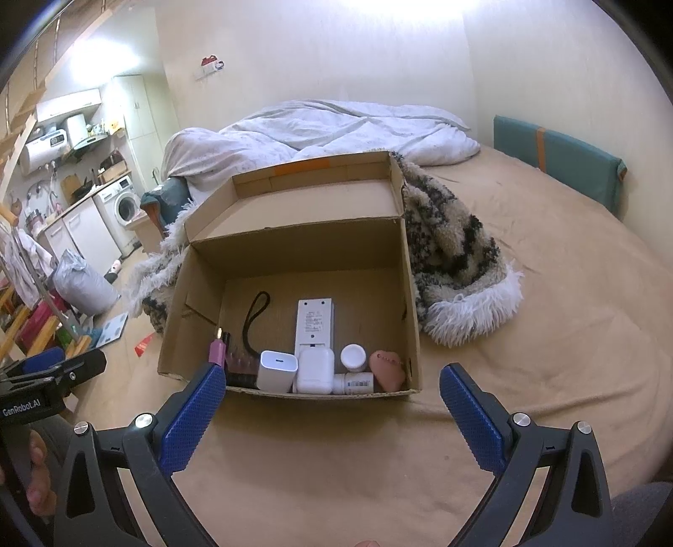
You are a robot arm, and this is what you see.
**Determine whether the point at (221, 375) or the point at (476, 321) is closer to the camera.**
point at (221, 375)

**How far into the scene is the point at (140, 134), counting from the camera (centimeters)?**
207.7

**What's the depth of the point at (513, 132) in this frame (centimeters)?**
91.8

